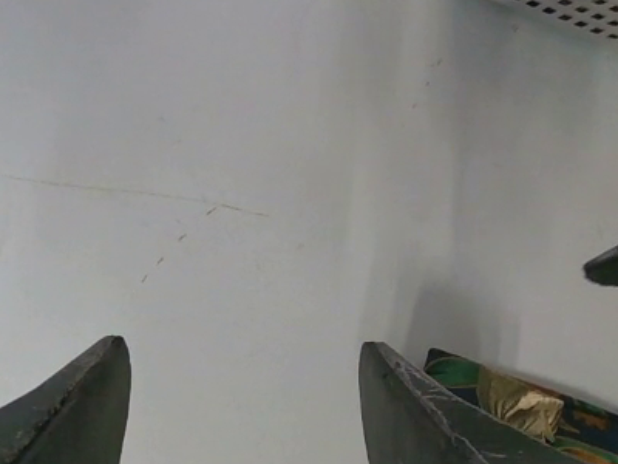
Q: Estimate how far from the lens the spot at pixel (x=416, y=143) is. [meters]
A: 0.365 m
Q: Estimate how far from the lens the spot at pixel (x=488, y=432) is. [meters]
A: 0.094 m
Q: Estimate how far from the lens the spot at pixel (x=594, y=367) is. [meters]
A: 0.369 m
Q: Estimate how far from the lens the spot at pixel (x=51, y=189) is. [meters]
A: 0.296 m
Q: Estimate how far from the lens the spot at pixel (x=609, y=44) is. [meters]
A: 0.406 m
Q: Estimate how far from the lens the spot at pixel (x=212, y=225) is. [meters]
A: 0.317 m
